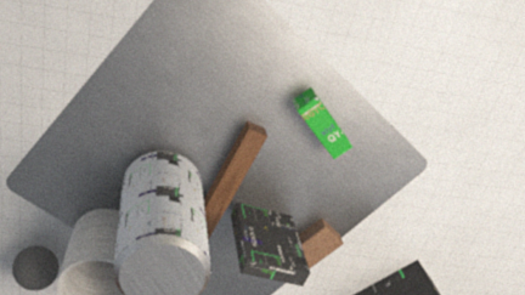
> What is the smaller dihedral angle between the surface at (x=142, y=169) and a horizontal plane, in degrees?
about 90°
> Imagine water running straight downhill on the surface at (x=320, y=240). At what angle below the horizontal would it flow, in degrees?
about 1°
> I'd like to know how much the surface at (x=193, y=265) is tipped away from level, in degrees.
about 1°
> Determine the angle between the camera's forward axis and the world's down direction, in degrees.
about 30°
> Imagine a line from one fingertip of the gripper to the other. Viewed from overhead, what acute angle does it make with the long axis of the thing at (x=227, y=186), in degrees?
about 63°
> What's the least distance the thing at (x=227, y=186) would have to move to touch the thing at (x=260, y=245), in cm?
about 1 centimeter
